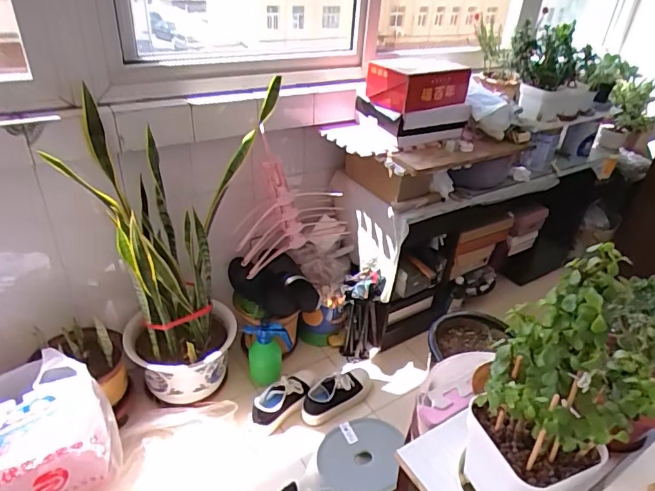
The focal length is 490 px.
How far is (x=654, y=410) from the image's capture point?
0.479 meters

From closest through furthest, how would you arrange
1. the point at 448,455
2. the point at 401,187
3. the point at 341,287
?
the point at 448,455 < the point at 401,187 < the point at 341,287

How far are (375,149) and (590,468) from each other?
110.6 centimetres

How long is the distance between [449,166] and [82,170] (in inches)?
39.60

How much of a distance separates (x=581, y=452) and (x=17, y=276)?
1662 mm

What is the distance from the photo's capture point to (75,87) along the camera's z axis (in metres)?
1.179

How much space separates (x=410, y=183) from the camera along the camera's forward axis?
58.00 inches

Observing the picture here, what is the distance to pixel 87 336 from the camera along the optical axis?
1.505 meters

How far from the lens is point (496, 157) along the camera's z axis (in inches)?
64.02

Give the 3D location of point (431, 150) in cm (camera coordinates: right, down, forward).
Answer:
(34.3, -31.2, 159.2)

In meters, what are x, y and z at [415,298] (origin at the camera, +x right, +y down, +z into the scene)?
(0.329, 0.196, 1.811)

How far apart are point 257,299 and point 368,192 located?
0.501m

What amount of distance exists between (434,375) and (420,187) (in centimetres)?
79.1

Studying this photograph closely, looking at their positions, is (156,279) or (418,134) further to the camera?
(418,134)

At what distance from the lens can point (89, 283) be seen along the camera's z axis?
5.801ft

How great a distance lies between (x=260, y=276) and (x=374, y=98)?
664mm

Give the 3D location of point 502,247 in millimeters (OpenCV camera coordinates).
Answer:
(722, 7, 1977)

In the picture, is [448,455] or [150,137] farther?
[150,137]

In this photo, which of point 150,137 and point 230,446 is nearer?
point 150,137

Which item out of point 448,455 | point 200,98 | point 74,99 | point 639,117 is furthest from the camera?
point 639,117

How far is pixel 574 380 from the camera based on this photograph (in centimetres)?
51.4

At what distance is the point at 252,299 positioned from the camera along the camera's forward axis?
163.6 centimetres

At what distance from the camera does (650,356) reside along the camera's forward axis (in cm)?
58.3
